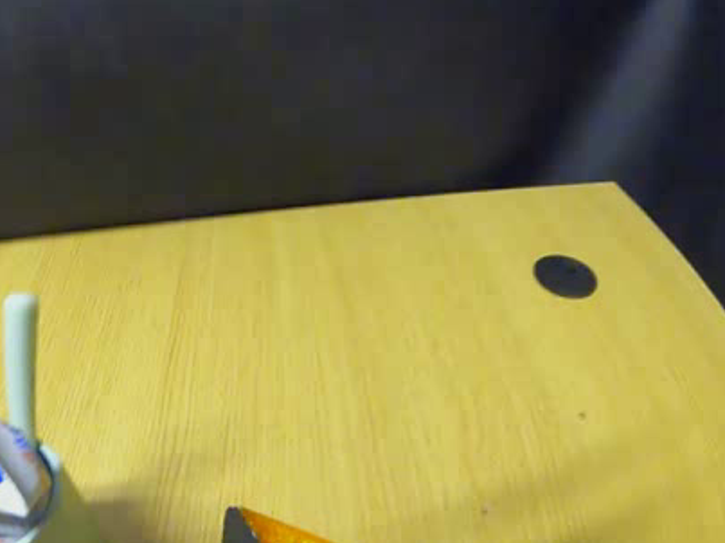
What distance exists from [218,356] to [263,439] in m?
0.08

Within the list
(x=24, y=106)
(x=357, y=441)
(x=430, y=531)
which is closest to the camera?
(x=430, y=531)

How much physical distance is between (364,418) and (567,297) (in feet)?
0.59

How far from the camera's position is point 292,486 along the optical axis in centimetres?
27.4

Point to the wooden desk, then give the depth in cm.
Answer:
(358, 392), 32.8 cm

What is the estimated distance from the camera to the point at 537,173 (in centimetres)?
58.2

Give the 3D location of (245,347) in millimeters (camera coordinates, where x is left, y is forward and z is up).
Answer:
(73, 359, -55)

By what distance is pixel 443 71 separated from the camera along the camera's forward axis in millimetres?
496

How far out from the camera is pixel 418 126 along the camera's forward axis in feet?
1.71

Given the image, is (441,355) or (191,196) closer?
(441,355)

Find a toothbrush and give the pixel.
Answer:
(20,353)

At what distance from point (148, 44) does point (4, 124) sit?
6.26 inches

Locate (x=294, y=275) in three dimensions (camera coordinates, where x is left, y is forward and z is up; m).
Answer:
(0.050, 0.421, -0.004)

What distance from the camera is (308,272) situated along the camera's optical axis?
0.42m

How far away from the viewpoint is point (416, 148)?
20.97 inches

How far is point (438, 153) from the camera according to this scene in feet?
1.77

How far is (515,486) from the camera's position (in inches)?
10.81

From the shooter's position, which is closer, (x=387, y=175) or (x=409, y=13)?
(x=409, y=13)

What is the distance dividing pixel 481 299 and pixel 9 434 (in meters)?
0.31
